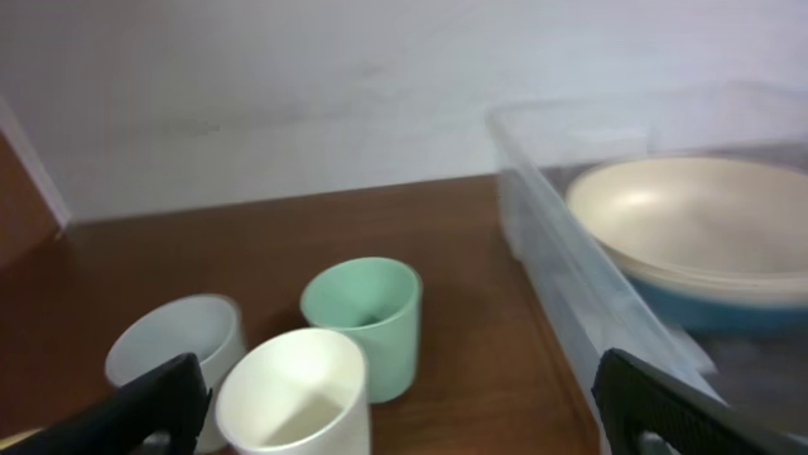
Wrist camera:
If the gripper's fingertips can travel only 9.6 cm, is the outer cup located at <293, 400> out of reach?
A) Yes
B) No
A
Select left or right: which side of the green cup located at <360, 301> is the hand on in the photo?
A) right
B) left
A
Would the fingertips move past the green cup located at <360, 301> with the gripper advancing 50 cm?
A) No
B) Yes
B
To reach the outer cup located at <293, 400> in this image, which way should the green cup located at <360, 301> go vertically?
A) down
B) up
A
